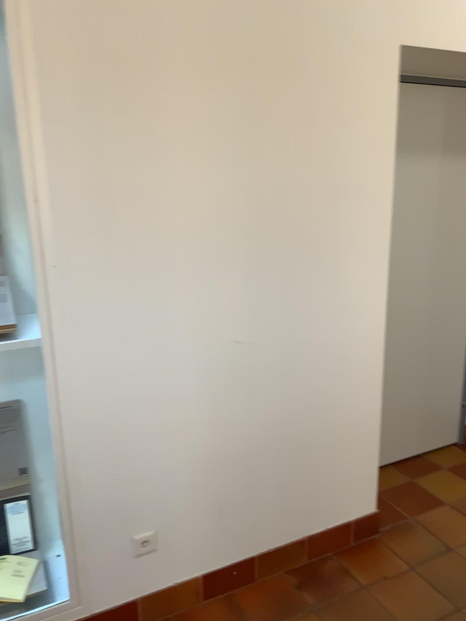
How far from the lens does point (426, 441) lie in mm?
3186

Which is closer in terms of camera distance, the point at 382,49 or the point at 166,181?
the point at 166,181

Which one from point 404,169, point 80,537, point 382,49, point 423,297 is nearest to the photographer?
point 80,537

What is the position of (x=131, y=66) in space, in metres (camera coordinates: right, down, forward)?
(-0.30, -0.73, 1.55)

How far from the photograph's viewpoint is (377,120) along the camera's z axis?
79.2 inches

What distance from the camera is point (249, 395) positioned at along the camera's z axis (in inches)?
79.1

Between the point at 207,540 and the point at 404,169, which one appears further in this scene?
the point at 404,169

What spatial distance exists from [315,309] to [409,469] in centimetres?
146

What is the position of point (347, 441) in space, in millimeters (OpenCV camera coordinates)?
(505, 578, 2300)

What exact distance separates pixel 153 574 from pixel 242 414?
680mm

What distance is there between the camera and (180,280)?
1778 millimetres

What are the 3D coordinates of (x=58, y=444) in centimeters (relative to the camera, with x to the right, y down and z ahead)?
(-57, 44, 170)

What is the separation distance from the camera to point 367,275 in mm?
2160

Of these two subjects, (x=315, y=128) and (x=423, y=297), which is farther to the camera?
(x=423, y=297)

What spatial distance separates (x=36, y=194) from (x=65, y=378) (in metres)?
0.58

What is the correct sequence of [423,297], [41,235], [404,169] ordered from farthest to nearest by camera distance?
1. [423,297]
2. [404,169]
3. [41,235]

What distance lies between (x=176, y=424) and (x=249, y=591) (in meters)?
0.79

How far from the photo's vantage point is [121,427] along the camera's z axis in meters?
1.79

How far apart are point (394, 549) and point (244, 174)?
5.77ft

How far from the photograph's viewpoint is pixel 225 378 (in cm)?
194

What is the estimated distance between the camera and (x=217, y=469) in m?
2.02

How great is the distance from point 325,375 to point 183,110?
3.86 feet

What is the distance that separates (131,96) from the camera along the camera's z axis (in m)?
1.57
